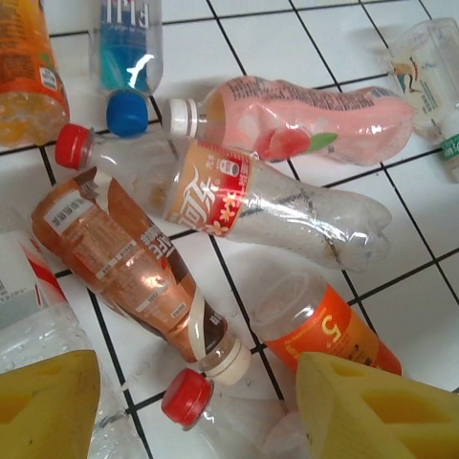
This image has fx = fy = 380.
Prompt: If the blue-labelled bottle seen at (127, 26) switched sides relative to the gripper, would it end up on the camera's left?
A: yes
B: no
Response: B

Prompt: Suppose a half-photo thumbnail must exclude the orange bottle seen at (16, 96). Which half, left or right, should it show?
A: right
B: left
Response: A

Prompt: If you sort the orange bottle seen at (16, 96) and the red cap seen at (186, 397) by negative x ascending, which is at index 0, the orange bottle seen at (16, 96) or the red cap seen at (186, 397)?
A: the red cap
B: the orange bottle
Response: A

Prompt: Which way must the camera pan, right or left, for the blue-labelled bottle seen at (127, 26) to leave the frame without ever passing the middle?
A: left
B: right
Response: B

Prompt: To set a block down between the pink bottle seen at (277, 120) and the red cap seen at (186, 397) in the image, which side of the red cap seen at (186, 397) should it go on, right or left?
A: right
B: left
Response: A

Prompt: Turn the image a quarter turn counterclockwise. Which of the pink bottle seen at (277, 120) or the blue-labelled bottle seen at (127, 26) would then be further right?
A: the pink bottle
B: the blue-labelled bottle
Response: A

